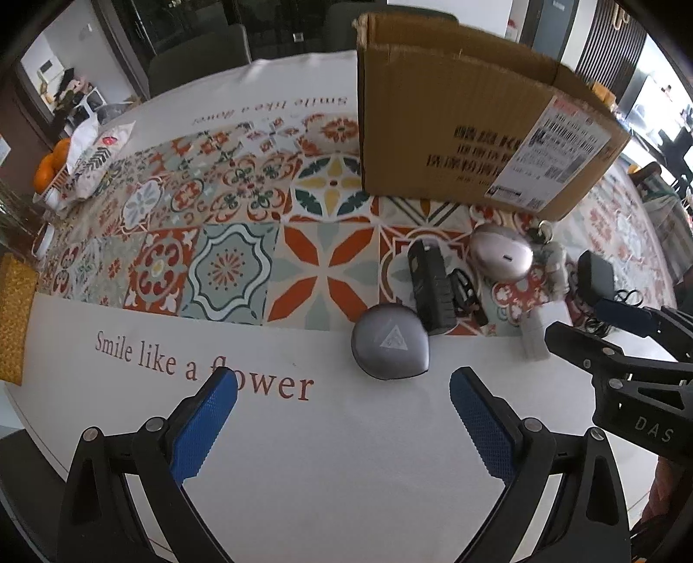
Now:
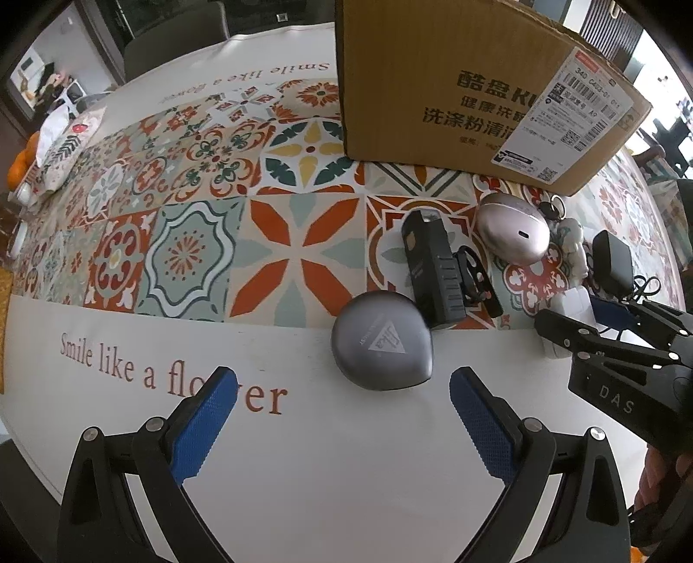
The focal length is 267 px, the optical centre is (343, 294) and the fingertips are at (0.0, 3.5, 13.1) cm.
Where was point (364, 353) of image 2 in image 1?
[376, 349]
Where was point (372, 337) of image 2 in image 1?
[383, 337]
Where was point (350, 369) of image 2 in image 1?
[365, 362]
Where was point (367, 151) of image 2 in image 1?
[381, 186]
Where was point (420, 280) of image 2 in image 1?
[421, 295]
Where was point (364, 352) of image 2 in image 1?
[376, 349]
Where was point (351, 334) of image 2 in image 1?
[367, 336]
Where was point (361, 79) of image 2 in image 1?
[378, 133]
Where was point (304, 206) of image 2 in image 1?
[329, 233]
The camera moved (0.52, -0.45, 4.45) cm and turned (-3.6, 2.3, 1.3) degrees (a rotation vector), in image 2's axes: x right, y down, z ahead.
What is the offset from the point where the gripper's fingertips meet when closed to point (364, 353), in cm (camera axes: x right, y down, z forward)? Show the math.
Match in image 1: (376, 349)
Lens distortion: small
Corrected for the turn = (376, 349) rotated by (3.6, -2.3, -1.3) degrees = (366, 331)
Disparity in y = 331 - 353 = -22 px
Pixels from centre = 331 - 294 = 37 px
Depth = (focal length × move down - pixels from centre × move ahead) / disparity = (267 × (-0.45) - 37 × 4.45) / (-22) = (-120.15 - 164.65) / (-22) = -284.8 / (-22) = 12.9 cm
Right of the camera = (x - centre x) × depth / focal length = (364 - 343) × 12.9 / 267 = 1.0 cm
Down from the camera = (y - centre y) × depth / focal length = (353 - 294) × 12.9 / 267 = 2.9 cm
From the fingertips = (right, down, depth) - fingertips = (1.0, 2.9, 12.9) - (0.0, 3.5, 13.1) = (1.0, -0.6, -0.2) cm
Is that point where the fingertips would close? yes
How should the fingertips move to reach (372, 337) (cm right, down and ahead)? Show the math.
Match in image 1: (383, 337)
Lens distortion: small
Corrected for the turn = (383, 337) rotated by (3.6, -2.3, -1.3) degrees = (373, 319)
Disparity in y = 319 - 337 = -18 px
Pixels from centre = 319 - 294 = 25 px
Depth = (focal length × move down - pixels from centre × move ahead) / disparity = (267 × (-0.45) - 25 × 4.45) / (-18) = (-120.15 - 111.25) / (-18) = -231.4 / (-18) = 12.9 cm
Right of the camera = (x - centre x) × depth / focal length = (372 - 343) × 12.9 / 267 = 1.4 cm
Down from the camera = (y - centre y) × depth / focal length = (337 - 294) × 12.9 / 267 = 2.1 cm
From the fingertips = (right, down, depth) - fingertips = (1.4, 2.1, 12.9) - (0.0, 3.5, 13.1) = (1.4, -1.4, -0.2) cm
Is that point where the fingertips would close? maybe
